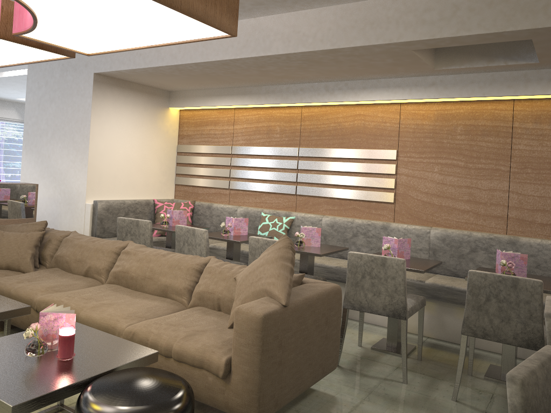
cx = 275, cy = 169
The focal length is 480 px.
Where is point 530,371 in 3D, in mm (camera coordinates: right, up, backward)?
(675, -535, -1258)

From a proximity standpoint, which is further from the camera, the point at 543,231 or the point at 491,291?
the point at 543,231

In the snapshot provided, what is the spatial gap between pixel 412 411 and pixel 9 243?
3.05 meters

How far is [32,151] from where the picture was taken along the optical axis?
5518mm

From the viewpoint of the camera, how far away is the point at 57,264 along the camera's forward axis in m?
3.67

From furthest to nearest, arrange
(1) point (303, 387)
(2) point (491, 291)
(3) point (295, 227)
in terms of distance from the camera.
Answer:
(3) point (295, 227) → (2) point (491, 291) → (1) point (303, 387)

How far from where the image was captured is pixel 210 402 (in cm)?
223

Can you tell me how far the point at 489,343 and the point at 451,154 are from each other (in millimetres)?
1585

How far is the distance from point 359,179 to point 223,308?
7.63 feet

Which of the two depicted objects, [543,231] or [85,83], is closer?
[543,231]

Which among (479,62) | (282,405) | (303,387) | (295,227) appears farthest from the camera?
(295,227)

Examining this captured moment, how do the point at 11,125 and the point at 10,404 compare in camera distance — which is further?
the point at 11,125

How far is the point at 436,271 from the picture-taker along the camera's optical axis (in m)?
4.09

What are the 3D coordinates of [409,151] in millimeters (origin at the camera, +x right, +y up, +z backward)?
(1249, 165, -4442)

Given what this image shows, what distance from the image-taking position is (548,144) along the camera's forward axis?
12.6 ft

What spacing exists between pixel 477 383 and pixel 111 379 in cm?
231

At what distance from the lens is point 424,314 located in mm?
3860

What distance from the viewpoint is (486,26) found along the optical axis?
9.58ft

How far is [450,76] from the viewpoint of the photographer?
409cm

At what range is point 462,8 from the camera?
9.84ft

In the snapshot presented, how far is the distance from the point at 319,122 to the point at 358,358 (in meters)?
2.46

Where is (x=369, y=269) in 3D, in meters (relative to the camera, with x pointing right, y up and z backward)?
(0.60, -0.64, -3.05)

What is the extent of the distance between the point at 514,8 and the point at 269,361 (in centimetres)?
244
